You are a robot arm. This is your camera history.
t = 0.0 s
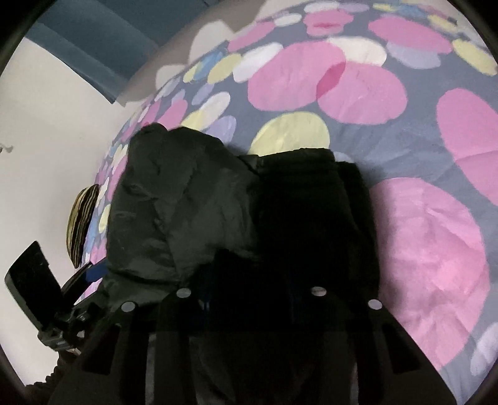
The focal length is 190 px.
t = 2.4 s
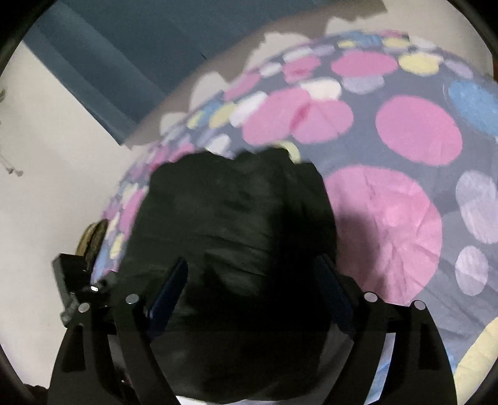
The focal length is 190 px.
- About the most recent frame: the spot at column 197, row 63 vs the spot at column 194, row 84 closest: The spot at column 197, row 63
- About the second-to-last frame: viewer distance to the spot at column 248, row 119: 23.2cm
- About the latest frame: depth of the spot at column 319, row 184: 19.2cm
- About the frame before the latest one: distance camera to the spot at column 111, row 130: 86.8cm
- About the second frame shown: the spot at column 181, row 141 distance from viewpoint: 57.0cm
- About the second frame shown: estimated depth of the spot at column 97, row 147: 84.7cm
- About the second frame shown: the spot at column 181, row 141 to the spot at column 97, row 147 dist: 77.0cm
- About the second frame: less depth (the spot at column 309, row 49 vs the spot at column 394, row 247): The spot at column 394, row 247
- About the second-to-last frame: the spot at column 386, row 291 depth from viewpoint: 9.4cm
